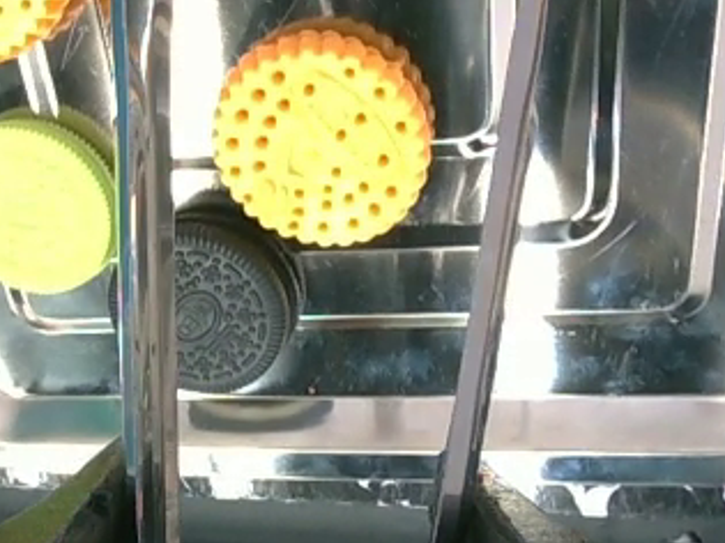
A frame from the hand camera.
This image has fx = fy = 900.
### Report the depth value at the surface at (8, 83). Give it in centimetres.
21.2 cm.

### How far away does the surface at (316, 261) sit from the point where this was shot? Give it in centimetres.
22.2 cm.

### Say the depth of the surface at (72, 378). Give it in centimetres.
24.8 cm.

### Can you estimate how far the surface at (316, 261) is from the surface at (212, 47)? Give it in centimetres.
5.5 cm.

### Taking depth into account, what's the distance between the surface at (281, 219) and the surface at (72, 378)? Give it in centimetres.
8.6 cm.

